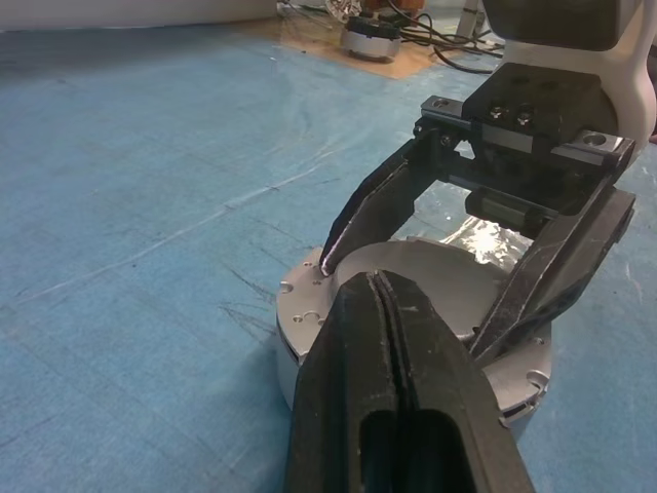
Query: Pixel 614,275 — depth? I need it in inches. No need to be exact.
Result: Approximately 10 inches.
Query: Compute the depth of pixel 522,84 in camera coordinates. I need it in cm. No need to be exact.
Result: Somewhere near 14 centimeters.
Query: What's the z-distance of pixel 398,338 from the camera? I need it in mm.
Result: Approximately 71 millimeters.
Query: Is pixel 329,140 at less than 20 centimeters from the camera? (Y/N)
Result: N
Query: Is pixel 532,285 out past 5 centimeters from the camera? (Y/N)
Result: Y
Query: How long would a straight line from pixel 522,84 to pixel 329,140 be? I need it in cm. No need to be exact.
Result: 21 centimeters or so.
